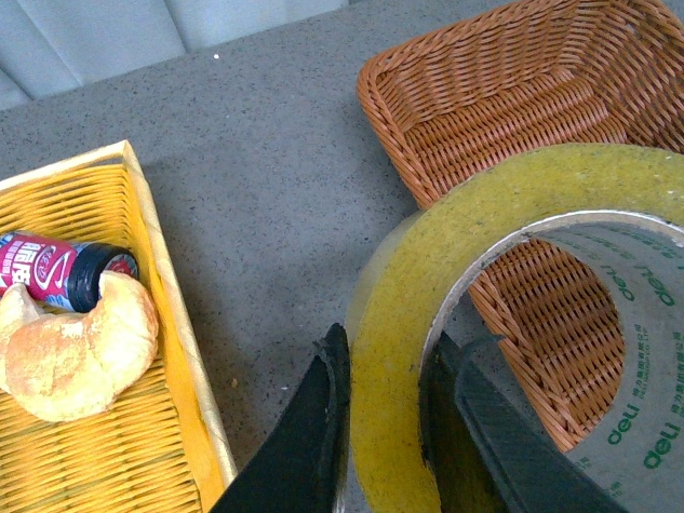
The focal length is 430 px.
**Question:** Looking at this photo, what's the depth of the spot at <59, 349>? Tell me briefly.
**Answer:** The depth is 23.7 cm.

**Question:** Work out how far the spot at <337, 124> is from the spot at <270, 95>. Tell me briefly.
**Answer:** ~6.9 cm

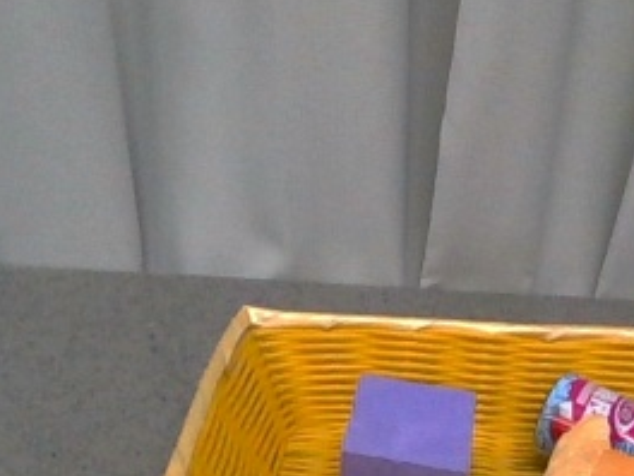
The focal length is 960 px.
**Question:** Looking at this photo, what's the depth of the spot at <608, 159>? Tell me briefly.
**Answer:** The depth is 63.4 cm.

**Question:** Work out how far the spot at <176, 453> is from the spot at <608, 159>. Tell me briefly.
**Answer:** ~36.3 cm

